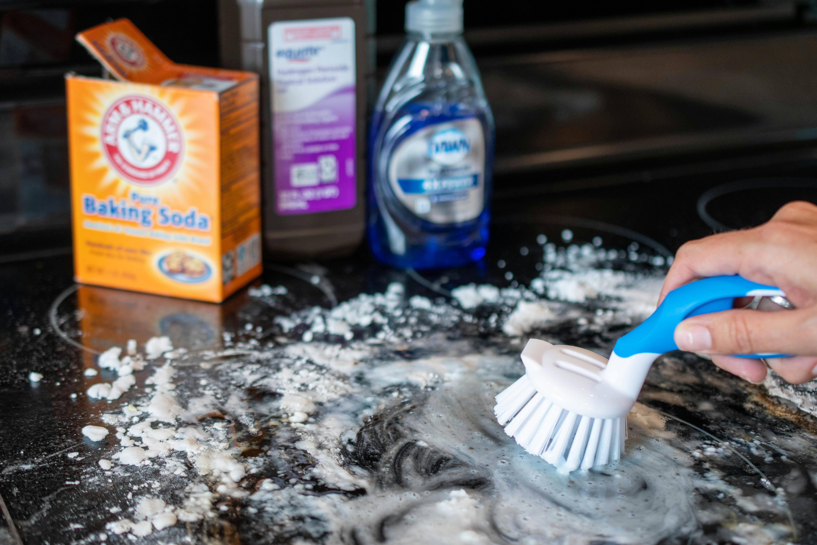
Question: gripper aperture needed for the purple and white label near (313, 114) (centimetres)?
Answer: Approximately 5.3 centimeters.

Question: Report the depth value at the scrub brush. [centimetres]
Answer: Approximately 63.3 centimeters.

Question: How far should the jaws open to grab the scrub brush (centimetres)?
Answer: Approximately 6.7 centimeters.

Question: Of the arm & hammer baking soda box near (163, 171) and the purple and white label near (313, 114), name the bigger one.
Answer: The arm & hammer baking soda box.

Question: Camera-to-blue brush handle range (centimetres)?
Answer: Approximately 61.0 centimeters.

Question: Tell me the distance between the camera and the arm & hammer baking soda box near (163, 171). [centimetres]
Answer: Approximately 75.5 centimeters.

